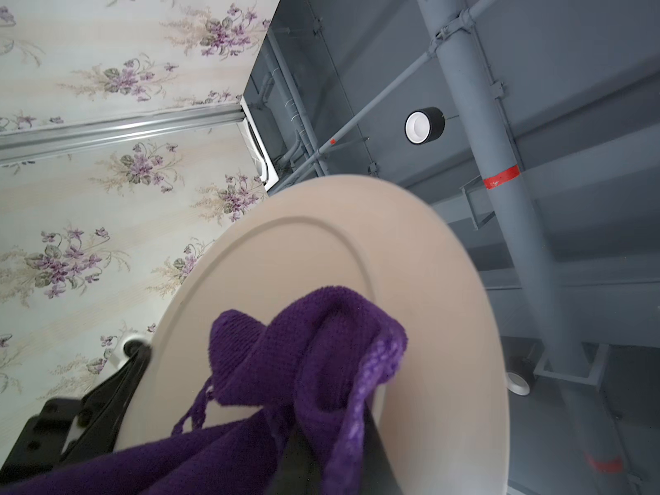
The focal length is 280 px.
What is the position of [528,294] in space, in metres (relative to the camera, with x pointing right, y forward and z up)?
(1.121, 1.531, -0.247)

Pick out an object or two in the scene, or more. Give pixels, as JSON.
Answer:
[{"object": "purple cloth", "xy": [311, 364]}]

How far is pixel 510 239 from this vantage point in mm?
1489

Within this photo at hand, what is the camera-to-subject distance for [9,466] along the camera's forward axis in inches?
7.32

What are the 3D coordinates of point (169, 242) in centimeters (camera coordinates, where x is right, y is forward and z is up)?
(-36.9, 65.2, 1.0)

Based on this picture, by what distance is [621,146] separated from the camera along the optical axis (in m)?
1.25

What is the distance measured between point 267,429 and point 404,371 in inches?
2.13

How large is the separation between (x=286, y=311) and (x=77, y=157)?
28.69 inches

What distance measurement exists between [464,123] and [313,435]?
167.7cm

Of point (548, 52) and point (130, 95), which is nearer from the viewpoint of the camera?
point (130, 95)

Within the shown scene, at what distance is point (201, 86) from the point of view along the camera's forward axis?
62.5cm

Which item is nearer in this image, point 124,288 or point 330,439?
point 330,439

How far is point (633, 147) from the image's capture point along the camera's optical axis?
4.011 feet

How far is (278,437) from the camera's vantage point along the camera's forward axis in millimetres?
83

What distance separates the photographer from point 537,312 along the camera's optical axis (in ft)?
5.00

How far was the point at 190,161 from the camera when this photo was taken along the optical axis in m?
0.70

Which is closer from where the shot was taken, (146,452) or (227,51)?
(146,452)

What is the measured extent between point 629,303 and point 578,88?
1.24 m
